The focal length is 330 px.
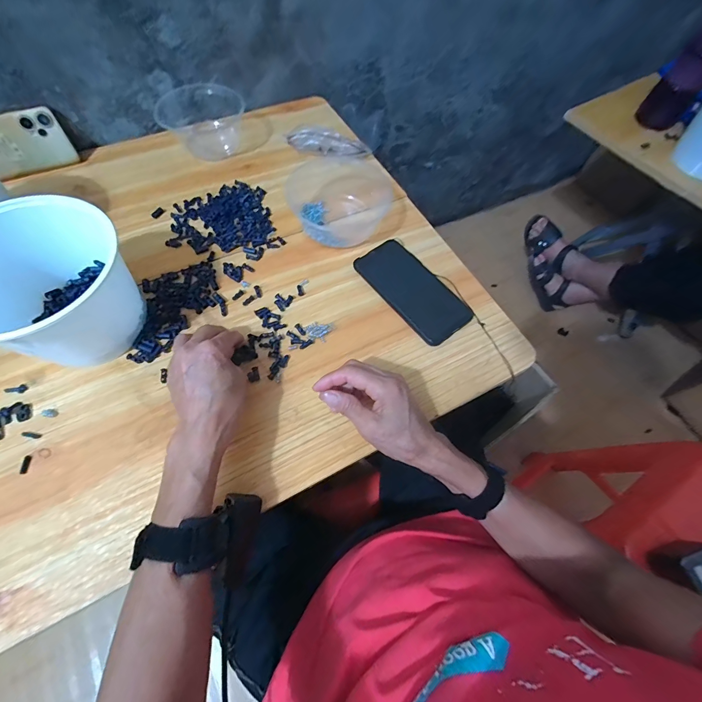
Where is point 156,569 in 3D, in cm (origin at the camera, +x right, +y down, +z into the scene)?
(-13.7, 15.4, 23.4)

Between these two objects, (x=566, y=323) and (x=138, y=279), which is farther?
(x=566, y=323)

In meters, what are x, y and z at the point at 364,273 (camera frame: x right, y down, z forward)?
(0.018, -0.105, 0.451)

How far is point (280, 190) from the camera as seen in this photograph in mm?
526

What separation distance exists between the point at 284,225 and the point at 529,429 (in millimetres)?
893

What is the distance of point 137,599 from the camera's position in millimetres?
226

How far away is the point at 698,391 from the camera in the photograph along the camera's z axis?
32.90 inches

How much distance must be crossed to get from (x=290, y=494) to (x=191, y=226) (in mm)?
399

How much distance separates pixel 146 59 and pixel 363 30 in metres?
0.400

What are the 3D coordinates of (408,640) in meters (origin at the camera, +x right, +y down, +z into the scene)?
(0.046, 0.234, 0.268)

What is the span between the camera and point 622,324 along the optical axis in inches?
40.26

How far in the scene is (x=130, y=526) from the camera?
0.320 m

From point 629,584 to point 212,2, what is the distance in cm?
89.2

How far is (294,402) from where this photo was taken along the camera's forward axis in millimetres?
373

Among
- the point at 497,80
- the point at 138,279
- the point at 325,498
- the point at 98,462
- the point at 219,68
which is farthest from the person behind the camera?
the point at 497,80

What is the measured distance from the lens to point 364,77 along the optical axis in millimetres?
706

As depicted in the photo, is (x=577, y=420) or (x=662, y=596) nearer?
(x=662, y=596)

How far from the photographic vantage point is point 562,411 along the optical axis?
38.02 inches

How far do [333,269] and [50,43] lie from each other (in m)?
0.500

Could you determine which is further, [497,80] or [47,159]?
[497,80]

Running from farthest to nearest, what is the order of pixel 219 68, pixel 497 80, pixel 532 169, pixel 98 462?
pixel 532 169, pixel 497 80, pixel 219 68, pixel 98 462

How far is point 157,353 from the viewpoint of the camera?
393 millimetres

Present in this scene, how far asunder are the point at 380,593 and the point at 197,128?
72.1 cm
